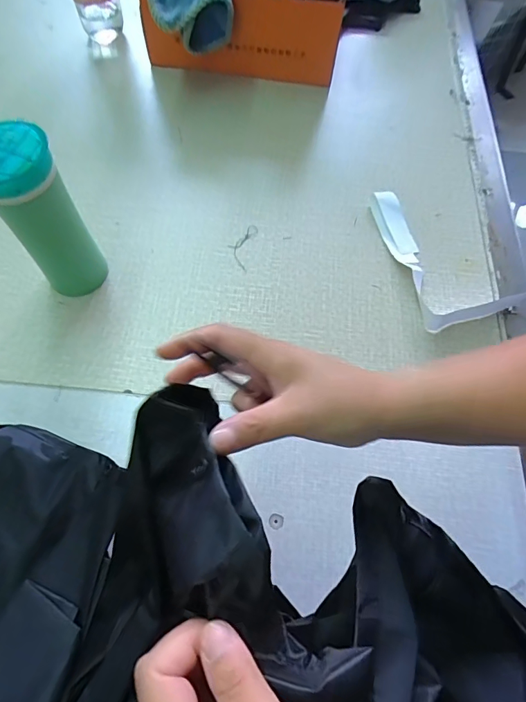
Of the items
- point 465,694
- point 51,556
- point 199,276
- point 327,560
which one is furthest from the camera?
point 199,276

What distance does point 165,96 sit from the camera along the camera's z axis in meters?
0.654

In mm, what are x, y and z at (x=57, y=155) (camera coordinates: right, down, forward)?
(-307, -291, 613)

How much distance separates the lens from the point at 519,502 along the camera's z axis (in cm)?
42.4

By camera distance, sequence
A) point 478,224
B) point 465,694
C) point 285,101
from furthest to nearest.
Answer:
point 285,101, point 478,224, point 465,694

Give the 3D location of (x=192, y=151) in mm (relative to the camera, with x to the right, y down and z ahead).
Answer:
(-103, -288, 602)

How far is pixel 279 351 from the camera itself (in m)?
0.261

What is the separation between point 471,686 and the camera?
262 millimetres

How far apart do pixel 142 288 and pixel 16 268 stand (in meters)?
0.166

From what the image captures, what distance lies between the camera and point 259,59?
0.649m

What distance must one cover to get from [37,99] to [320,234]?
0.524m

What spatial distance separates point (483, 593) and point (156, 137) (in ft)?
2.194

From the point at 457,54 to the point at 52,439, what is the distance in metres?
0.883

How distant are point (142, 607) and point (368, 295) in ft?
1.311

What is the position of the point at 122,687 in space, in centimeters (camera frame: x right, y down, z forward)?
(-9.8, 23.6, 28.7)

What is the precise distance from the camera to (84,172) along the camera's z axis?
592 mm

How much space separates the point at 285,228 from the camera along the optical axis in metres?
0.552

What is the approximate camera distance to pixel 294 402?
235mm

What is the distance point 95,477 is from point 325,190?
0.467 meters

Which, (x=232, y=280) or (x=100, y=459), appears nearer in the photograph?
(x=100, y=459)

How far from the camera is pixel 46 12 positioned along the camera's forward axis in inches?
28.25

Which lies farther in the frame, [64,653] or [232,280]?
[232,280]
